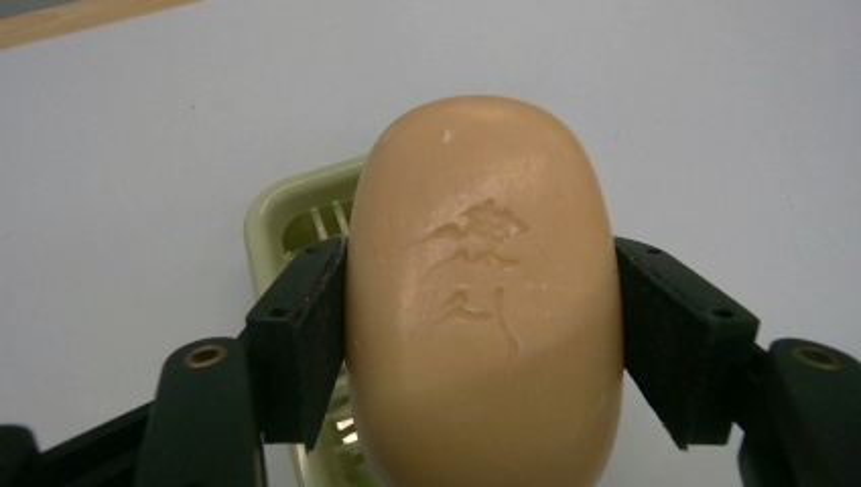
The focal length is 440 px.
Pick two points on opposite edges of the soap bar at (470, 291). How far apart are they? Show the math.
True size ≈ 5.2 cm
Opposite edges: (346, 291), (618, 291)
Apparent size = 618 - 346 = 272 px
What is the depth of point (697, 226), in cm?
19.1
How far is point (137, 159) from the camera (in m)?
0.212
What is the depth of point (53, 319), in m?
0.174
